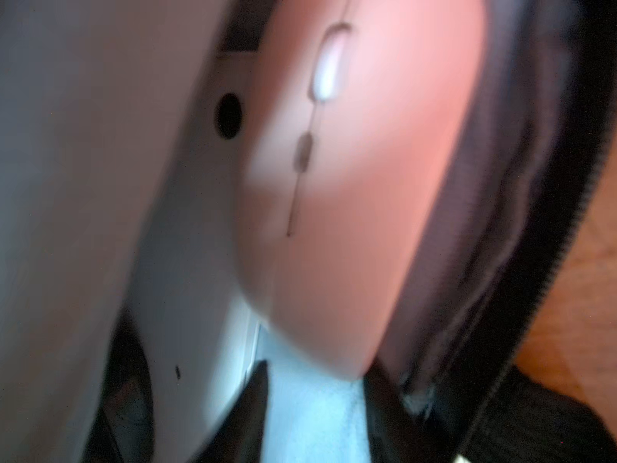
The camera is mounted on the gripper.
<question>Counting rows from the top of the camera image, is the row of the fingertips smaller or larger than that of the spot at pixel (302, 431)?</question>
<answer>smaller</answer>
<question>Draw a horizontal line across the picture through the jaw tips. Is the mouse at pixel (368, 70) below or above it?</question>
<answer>above</answer>
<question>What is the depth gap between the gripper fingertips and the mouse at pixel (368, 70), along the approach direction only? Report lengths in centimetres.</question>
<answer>1.4 cm</answer>
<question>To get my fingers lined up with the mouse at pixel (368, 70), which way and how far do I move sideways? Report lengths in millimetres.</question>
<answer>12 mm right</answer>
